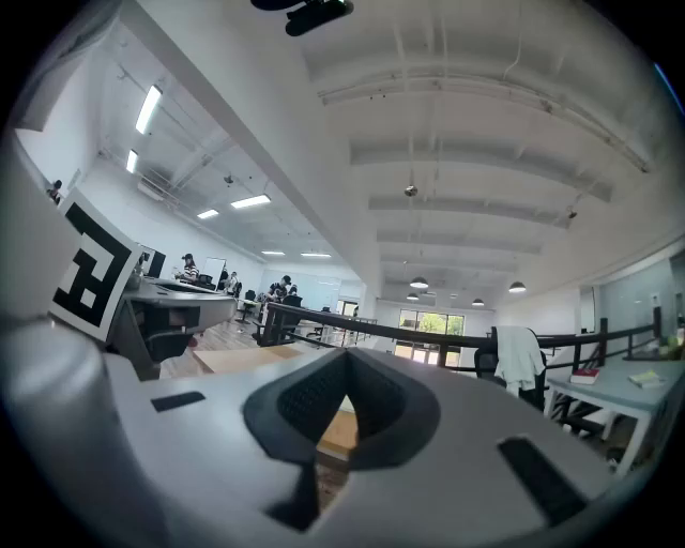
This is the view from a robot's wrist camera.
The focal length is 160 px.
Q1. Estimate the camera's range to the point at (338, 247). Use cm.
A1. 301.6 centimetres, roughly.

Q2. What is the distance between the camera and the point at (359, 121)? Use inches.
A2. Close to 74.1 inches.

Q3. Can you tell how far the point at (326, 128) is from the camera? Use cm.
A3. 178.4 centimetres, roughly.

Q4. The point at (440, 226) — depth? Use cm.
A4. It's roughly 382.6 centimetres from the lens.

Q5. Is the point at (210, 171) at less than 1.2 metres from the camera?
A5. No.

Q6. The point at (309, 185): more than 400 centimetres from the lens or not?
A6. No.

